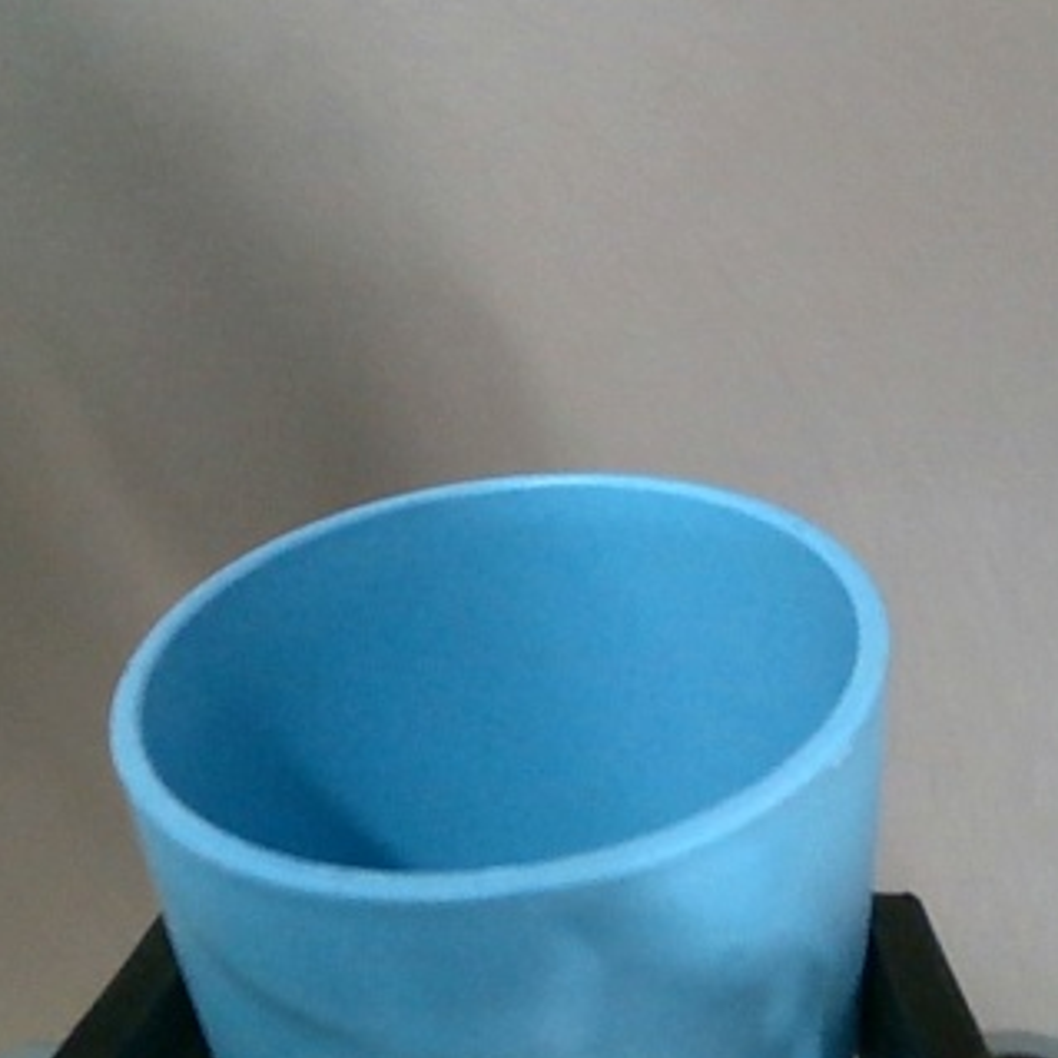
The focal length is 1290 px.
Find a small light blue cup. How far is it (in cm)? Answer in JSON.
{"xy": [502, 764], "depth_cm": 17.2}
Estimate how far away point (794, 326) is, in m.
0.324
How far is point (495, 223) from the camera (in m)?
0.327
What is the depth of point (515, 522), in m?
0.161
